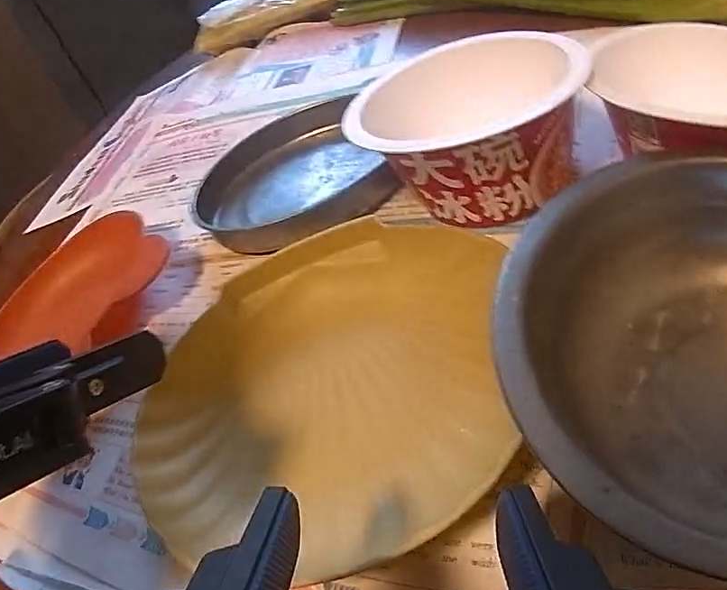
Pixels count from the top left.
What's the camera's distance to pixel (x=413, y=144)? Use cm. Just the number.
19.8
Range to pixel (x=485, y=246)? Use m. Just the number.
0.194
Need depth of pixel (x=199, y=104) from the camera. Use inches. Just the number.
20.0
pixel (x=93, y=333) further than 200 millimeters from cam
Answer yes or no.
Yes
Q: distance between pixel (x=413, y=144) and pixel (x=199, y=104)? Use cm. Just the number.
38.3
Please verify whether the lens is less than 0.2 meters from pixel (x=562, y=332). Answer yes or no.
Yes
